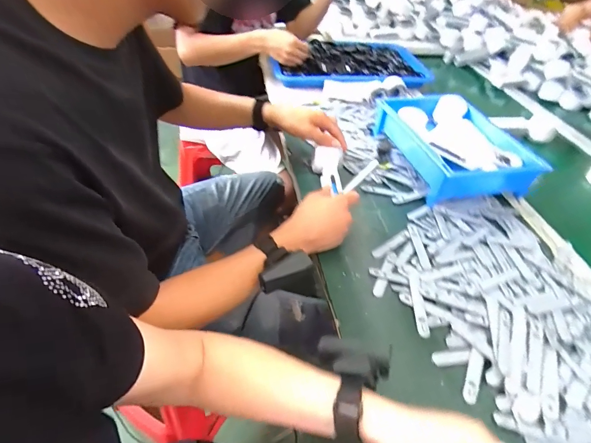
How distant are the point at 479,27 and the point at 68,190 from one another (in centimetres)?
155.2

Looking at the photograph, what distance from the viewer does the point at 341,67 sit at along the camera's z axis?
1.161m

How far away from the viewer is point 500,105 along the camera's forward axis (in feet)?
4.218

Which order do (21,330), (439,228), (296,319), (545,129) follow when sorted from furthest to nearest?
(545,129)
(296,319)
(439,228)
(21,330)

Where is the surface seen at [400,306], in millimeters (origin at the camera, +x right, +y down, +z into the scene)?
(146, 119, 492)

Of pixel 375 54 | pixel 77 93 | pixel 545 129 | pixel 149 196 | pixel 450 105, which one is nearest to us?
pixel 77 93

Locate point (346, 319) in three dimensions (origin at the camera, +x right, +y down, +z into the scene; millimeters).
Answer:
(71, 138, 499)

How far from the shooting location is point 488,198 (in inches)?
26.40

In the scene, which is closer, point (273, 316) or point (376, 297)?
point (376, 297)

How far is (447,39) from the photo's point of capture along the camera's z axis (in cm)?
139.1

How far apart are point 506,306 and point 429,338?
122mm

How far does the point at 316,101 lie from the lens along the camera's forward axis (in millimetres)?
1010

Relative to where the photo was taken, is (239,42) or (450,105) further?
(239,42)

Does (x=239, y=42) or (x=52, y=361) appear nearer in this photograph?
(x=52, y=361)

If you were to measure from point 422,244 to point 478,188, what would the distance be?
0.562 ft

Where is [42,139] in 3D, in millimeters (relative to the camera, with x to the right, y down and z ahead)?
(-207, -67, 286)

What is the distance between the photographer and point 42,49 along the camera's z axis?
0.311m

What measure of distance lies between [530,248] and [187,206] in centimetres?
67.6

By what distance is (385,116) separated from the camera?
804mm

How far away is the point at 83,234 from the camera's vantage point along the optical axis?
324mm

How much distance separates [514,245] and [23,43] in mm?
700

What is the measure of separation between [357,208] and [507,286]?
0.264 m

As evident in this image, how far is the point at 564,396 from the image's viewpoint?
0.399m
